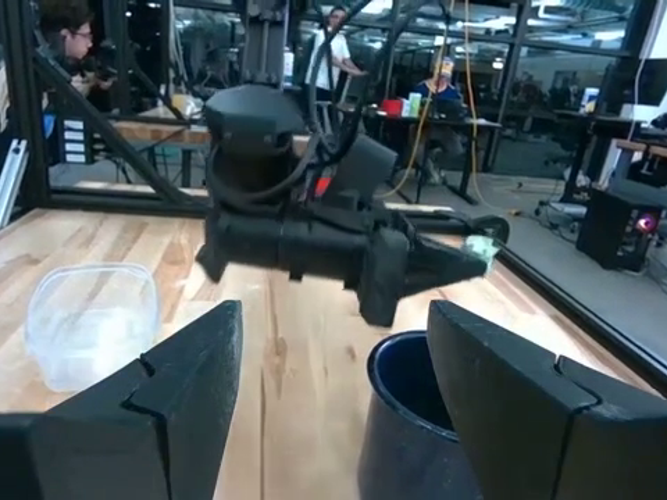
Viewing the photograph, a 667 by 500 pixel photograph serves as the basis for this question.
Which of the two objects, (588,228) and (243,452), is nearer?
(243,452)

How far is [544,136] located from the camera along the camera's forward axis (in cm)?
448.3

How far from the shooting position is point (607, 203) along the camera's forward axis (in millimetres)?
3248

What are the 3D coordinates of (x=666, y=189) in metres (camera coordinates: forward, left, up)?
(3.456, -2.437, 0.444)

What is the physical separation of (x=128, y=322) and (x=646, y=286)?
11.015ft

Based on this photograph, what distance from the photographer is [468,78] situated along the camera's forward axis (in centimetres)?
414.1

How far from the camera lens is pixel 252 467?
28.2cm

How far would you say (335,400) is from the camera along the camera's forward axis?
354 mm

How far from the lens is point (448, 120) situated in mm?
3913

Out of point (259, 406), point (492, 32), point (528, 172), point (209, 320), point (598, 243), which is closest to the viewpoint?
point (209, 320)

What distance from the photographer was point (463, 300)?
1.815ft

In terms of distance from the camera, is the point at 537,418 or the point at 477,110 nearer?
the point at 537,418

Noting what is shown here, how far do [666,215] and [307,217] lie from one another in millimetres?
3789

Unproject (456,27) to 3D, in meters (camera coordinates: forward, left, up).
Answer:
(4.071, -1.089, 1.988)

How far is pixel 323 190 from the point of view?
0.33 metres

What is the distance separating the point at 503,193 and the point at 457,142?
0.83 meters

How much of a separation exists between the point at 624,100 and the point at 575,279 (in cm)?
176.9
